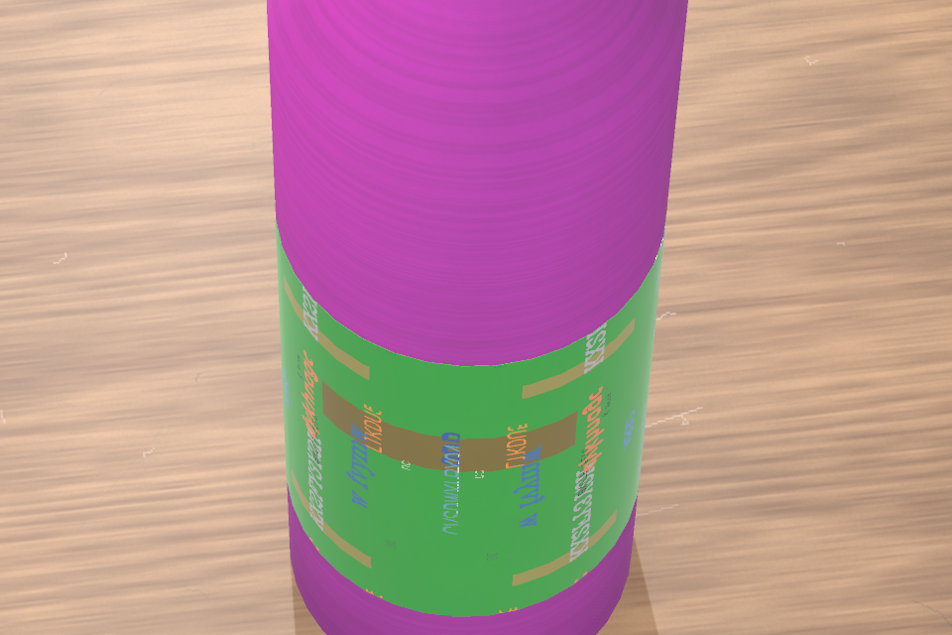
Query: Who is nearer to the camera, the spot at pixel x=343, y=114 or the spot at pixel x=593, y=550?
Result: spot at pixel x=343, y=114
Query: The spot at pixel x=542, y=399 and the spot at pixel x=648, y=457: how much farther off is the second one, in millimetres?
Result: 151
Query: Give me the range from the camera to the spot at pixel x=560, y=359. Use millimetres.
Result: 894
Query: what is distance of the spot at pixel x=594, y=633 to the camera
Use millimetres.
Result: 1026
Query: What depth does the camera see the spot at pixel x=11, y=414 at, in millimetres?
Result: 1060
